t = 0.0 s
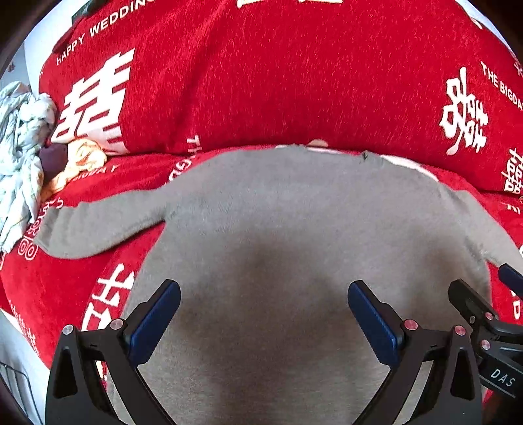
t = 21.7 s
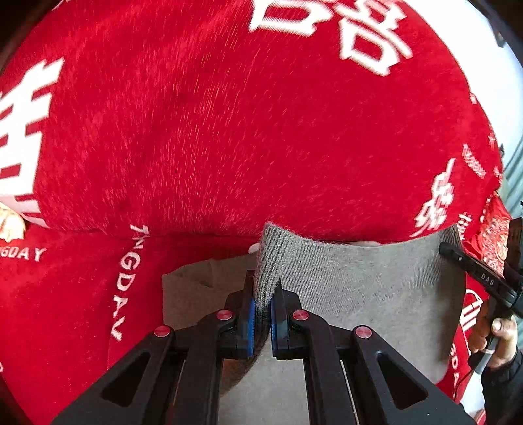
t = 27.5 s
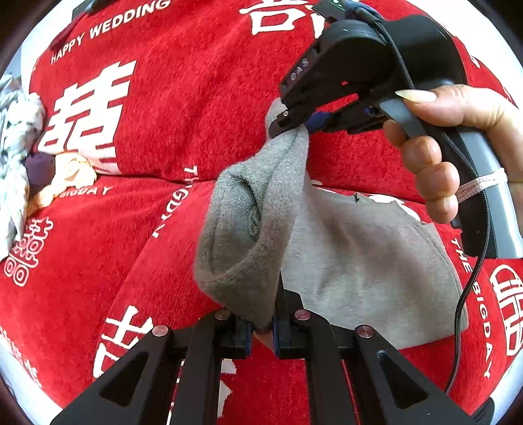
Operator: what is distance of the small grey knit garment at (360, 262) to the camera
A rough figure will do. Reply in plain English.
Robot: Measured from the camera, the small grey knit garment at (360, 262) is 0.24 meters away.
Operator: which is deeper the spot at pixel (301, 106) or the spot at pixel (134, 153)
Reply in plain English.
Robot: From the camera's viewpoint, the farther of the spot at pixel (301, 106) and the spot at pixel (134, 153) is the spot at pixel (134, 153).
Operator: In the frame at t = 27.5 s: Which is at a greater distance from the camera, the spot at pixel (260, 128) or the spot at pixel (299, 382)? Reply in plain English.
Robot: Between the spot at pixel (299, 382) and the spot at pixel (260, 128), the one that lies farther from the camera is the spot at pixel (260, 128).
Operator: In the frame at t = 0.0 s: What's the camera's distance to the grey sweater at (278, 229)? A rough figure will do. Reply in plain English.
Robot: Seen from the camera, the grey sweater at (278, 229) lies at a depth of 0.20 meters.
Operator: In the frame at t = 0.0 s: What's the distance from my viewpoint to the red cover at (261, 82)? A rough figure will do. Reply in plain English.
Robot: Measured from the camera, the red cover at (261, 82) is 0.27 meters away.
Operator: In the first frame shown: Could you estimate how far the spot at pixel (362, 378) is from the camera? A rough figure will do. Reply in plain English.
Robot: The estimated depth of the spot at pixel (362, 378) from the camera is 0.10 meters.
